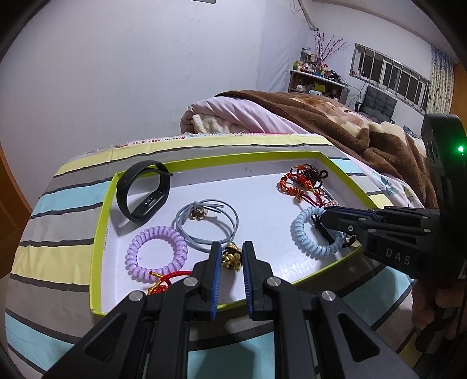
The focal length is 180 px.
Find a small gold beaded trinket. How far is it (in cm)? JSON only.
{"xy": [232, 253], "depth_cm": 13.9}
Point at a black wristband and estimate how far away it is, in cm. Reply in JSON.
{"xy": [153, 203], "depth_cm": 17.1}
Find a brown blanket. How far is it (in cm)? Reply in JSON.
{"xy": [380, 146], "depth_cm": 46.1}
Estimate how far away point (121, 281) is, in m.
0.12
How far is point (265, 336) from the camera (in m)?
0.10
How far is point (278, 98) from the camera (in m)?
0.58
